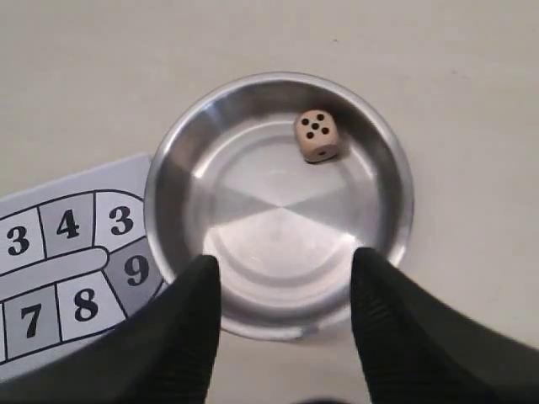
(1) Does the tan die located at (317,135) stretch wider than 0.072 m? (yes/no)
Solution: no
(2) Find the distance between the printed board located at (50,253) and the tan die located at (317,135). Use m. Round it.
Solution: The distance separating the printed board located at (50,253) and the tan die located at (317,135) is roughly 0.23 m.
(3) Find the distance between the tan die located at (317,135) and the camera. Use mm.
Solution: The distance between the lens and the tan die located at (317,135) is 294 mm.
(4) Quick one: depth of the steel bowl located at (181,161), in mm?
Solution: The z-distance from the camera to the steel bowl located at (181,161) is 310 mm.
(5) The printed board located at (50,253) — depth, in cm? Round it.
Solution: In camera coordinates, the printed board located at (50,253) has a depth of 33 cm.
